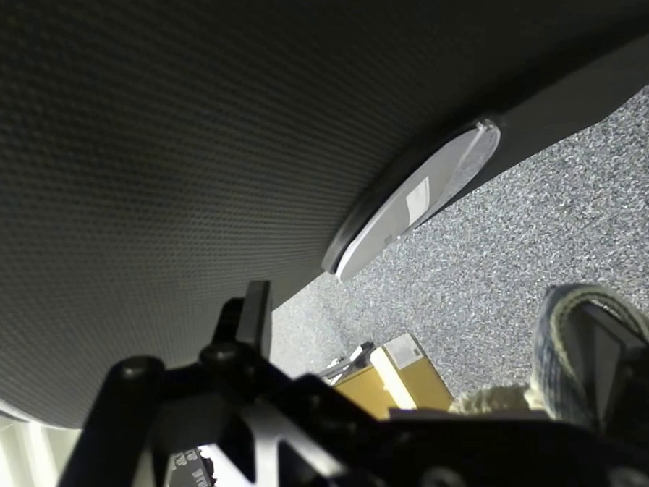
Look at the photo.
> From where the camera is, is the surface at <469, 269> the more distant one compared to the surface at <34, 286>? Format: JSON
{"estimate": true}
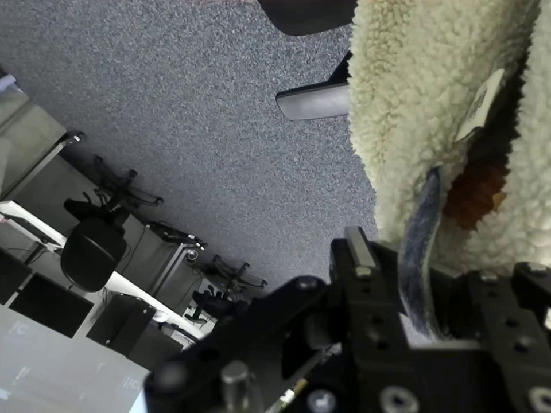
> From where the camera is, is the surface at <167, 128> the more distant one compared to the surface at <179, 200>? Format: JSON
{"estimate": false}
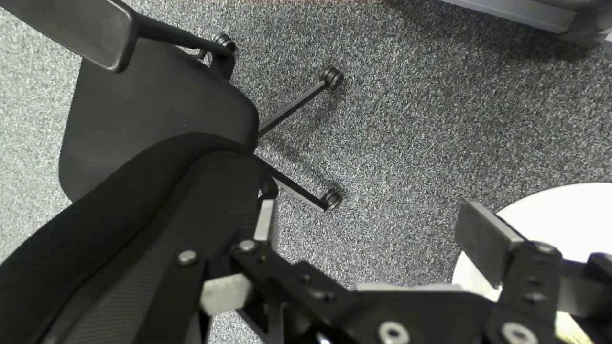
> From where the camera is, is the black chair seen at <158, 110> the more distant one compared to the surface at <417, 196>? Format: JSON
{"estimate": false}
